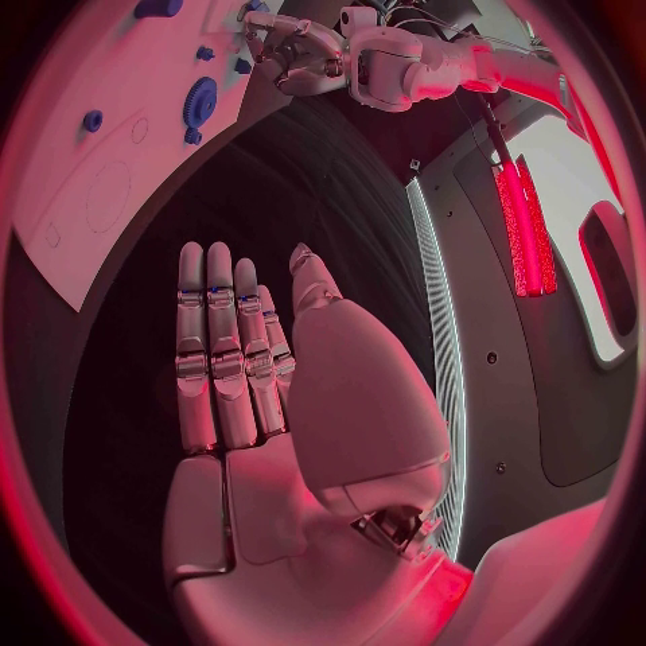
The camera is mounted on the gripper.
The z-distance from the camera to the surface at (x=450, y=290) is 4.6 ft.
The z-distance from the camera to the surface at (x=448, y=306) is 4.5 ft.
The z-distance from the camera to the surface at (x=469, y=303) is 4.0 ft.
The z-distance from the camera to the surface at (x=397, y=135) is 6.4 ft.
The z-distance from the camera to the surface at (x=369, y=191) is 4.5 ft.
The z-distance from the camera to the surface at (x=314, y=167) is 3.1 ft.
